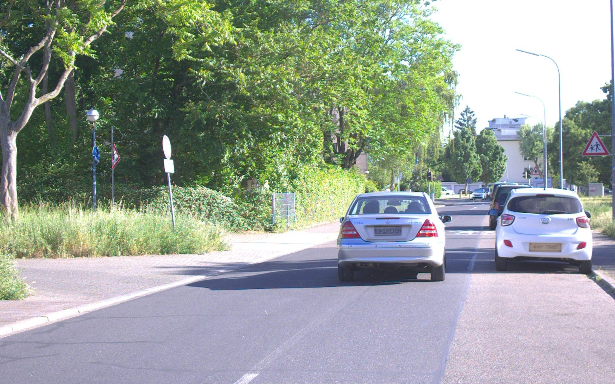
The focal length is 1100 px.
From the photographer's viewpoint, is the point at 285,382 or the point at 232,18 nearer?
the point at 285,382

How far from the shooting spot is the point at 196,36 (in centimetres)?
3047

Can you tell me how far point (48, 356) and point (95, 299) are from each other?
6.24 meters

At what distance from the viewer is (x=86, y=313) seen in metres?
14.5

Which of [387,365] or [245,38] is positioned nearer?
[387,365]

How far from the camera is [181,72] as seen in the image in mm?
37109

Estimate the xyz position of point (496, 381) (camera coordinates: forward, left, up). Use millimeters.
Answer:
(8704, -1517, -1522)

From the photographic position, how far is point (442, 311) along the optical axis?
539 inches

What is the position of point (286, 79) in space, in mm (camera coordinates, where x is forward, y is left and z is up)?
(33173, 579, 3263)

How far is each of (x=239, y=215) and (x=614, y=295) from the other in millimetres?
22367

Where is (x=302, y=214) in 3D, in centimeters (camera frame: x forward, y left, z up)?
(4142, 12, -98)

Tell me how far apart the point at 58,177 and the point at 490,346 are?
27411 mm

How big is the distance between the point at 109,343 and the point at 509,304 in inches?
219

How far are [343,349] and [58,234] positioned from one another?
57.5 feet

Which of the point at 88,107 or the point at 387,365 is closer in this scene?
the point at 387,365

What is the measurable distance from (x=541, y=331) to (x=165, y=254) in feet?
52.4

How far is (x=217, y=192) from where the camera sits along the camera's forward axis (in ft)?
121

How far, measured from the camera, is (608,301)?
1495 centimetres

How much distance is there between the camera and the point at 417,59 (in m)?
59.7

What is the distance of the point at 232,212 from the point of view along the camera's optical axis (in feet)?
120

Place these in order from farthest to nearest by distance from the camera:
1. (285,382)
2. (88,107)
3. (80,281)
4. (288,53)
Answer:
(88,107)
(288,53)
(80,281)
(285,382)

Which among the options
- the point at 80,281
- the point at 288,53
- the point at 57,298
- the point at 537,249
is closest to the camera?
the point at 57,298

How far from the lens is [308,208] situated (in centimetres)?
4244
